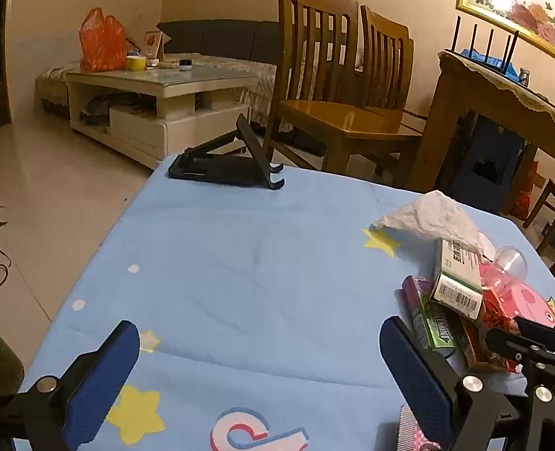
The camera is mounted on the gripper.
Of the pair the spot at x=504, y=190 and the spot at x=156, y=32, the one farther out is the spot at x=156, y=32.
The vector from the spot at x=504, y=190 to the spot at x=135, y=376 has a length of 172 cm.
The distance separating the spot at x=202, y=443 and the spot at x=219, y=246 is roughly 17 cm.
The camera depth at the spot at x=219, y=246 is 27 cm.
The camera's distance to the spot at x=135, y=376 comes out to 15 cm.
